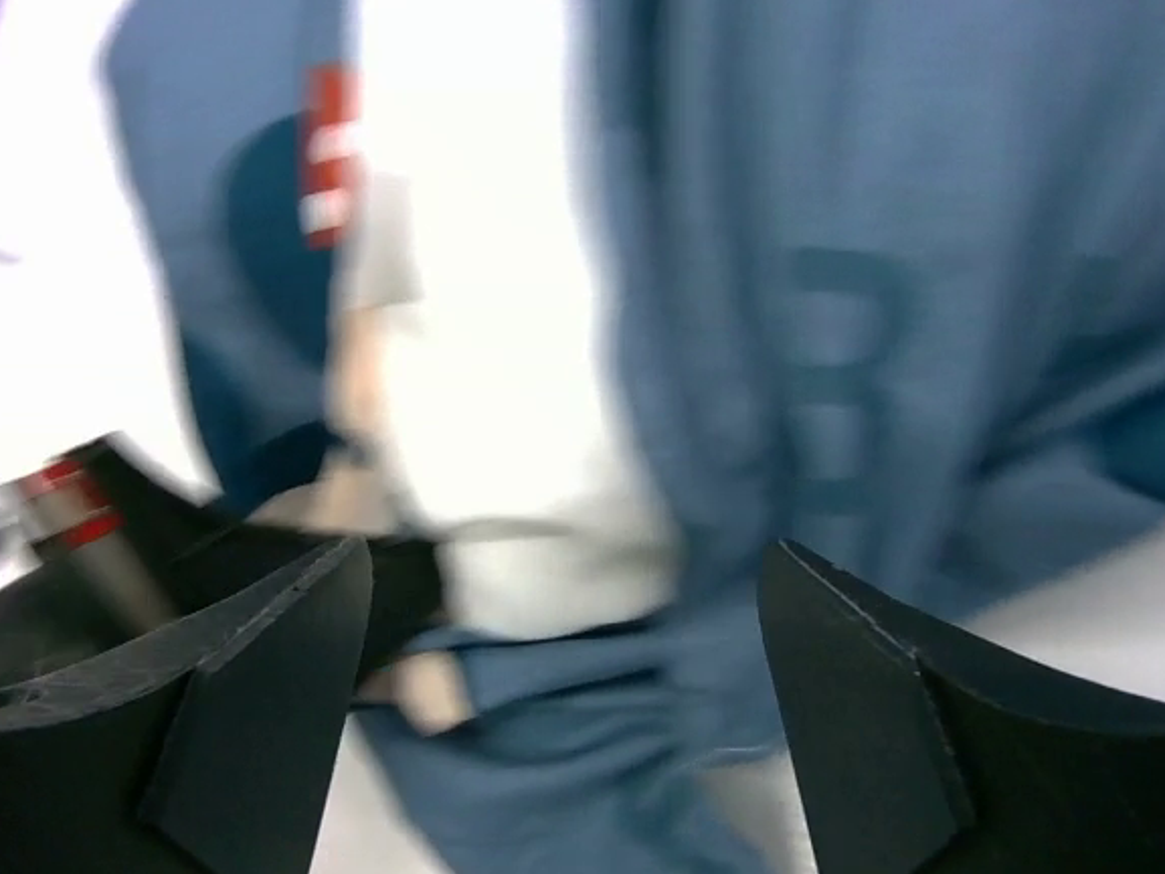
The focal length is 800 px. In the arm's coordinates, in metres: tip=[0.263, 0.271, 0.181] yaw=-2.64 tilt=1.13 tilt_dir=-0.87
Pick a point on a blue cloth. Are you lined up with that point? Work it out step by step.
Blue cloth: pixel (907, 201)
Going straight down, the gripper lands at: (656, 567)
Gap right in the image ≈ 0.068 m
Gap up in the image ≈ 0.066 m
Image right, in the arm's axes = (cos(yaw), sin(yaw)) = (cos(-2.64), sin(-2.64)) = (-0.877, -0.481)
Image up, in the arm's axes = (-sin(yaw), cos(yaw)) = (0.481, -0.877)
Move = gap right * image right + gap up * image up = 0.068 * (-0.877, -0.481) + 0.066 * (0.481, -0.877) = (-0.028, -0.091) m
Goal = tip + move = (0.263, 0.271) + (-0.028, -0.091) = (0.235, 0.180) m
Distance to move = sqrt((-0.028)^2 + (-0.091)^2) = 0.095 m
Lined up (within 0.02 m)? 0.095 >= 0.02, so no
